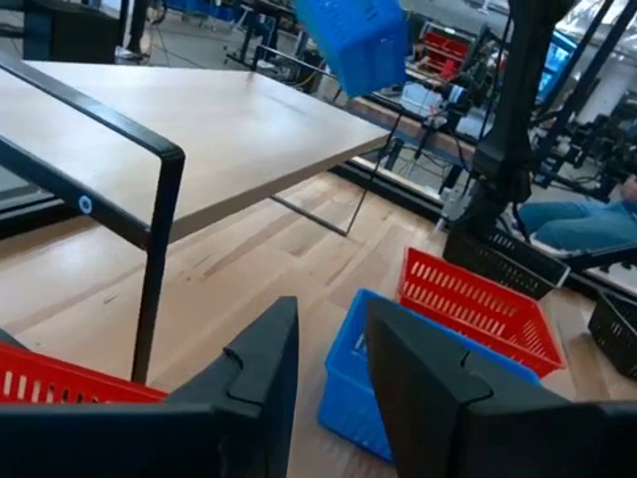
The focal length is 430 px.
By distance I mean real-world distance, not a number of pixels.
Prompt: dist the point at 230,27 to the point at 259,299?
Response: 317.1 cm

Prompt: how far is the point at 292,328 from the point at 568,259 in real life
Response: 73.9 cm

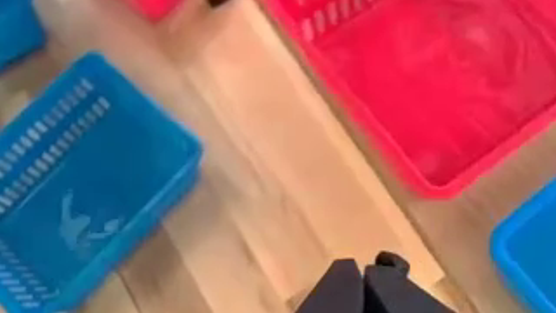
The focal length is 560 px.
Prompt: dist the point at 317,183 to the point at 205,179?
Response: 8.0 cm

Prompt: how far is the point at 403,33 from the point at 337,93 in real life
Response: 7.8 cm

